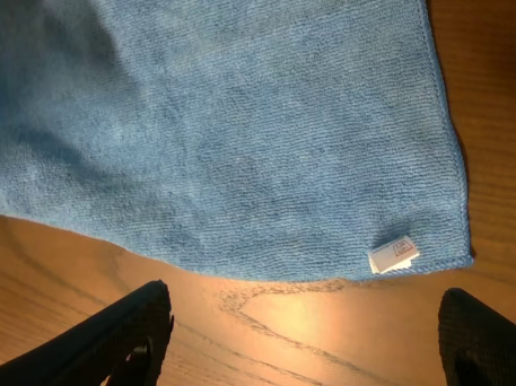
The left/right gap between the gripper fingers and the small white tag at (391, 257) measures 5 centimetres right.
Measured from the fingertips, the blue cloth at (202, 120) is 15 centimetres away.
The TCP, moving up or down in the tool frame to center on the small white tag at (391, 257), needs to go 5 centimetres down.
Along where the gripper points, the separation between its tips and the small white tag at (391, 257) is 9 centimetres.
